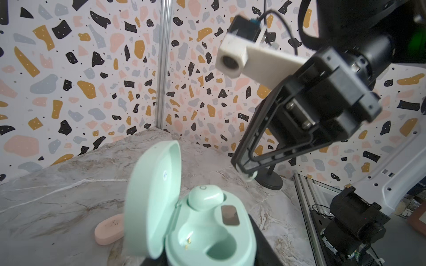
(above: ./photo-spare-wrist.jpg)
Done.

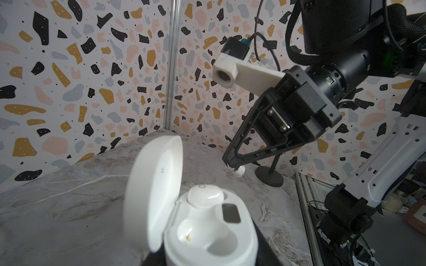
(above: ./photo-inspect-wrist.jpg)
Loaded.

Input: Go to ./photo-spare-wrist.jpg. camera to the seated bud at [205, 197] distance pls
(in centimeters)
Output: 8.5
